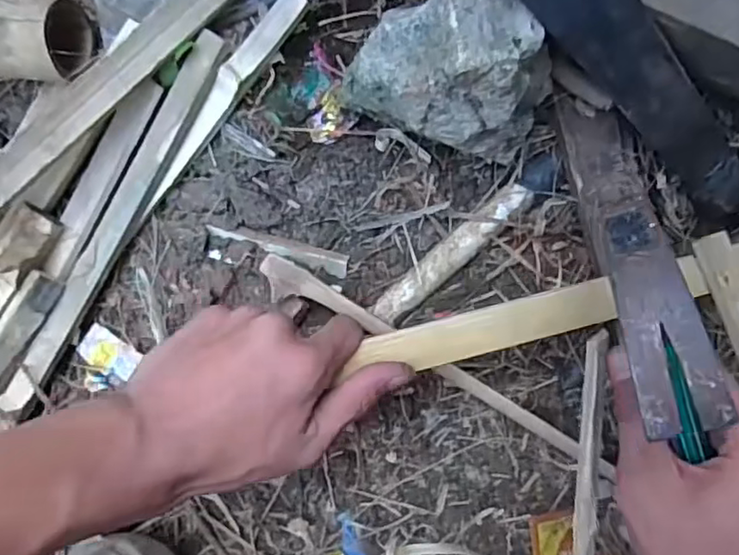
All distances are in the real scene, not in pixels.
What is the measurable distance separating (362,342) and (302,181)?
0.12m

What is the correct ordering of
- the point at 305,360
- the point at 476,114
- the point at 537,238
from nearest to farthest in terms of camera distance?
1. the point at 305,360
2. the point at 476,114
3. the point at 537,238

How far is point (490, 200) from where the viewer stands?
1.233 feet

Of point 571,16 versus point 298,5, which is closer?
point 571,16

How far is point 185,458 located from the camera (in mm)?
269

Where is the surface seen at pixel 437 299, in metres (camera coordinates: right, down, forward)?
(0.044, 0.014, 0.385)

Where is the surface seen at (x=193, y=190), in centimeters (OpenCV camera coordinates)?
(-10.7, -5.4, 37.9)

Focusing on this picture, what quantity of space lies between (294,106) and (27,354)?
0.734ft

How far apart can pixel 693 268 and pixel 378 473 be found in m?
0.23

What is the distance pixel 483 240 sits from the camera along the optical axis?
0.38 meters

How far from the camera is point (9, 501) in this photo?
0.712 feet

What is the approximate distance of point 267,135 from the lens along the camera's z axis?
0.37m

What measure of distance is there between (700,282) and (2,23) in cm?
39.5

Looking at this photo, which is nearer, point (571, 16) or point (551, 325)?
point (571, 16)

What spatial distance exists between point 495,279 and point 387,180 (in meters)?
0.09

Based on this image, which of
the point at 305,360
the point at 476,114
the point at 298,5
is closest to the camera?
the point at 305,360

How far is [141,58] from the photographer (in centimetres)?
33.7

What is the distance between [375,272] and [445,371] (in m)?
0.07

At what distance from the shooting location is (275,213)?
37.7 centimetres

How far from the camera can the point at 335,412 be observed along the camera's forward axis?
0.30m

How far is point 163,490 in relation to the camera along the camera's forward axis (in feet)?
0.87

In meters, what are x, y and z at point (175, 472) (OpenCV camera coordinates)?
(-0.082, 0.083, 0.266)

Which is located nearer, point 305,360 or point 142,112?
point 305,360
